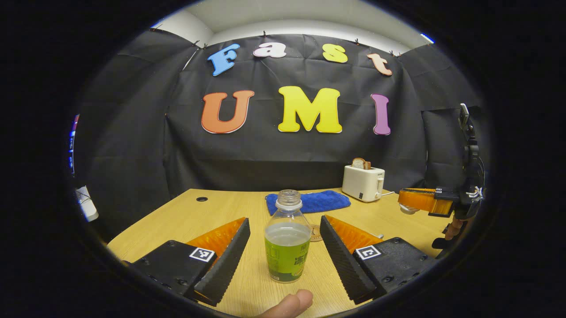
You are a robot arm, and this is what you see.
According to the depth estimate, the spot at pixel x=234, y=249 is 9 centimeters from the camera.
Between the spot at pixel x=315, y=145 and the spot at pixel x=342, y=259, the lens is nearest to the spot at pixel x=342, y=259.
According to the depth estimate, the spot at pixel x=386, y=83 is 61 centimeters from the camera.
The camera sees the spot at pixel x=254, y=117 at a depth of 63 centimeters.
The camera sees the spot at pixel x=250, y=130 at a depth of 63 centimeters.
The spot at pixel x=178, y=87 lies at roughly 57 centimeters from the camera.
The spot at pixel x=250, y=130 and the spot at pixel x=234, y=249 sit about 61 centimeters from each other.
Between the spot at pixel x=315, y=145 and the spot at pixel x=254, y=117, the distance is 33 centimeters.
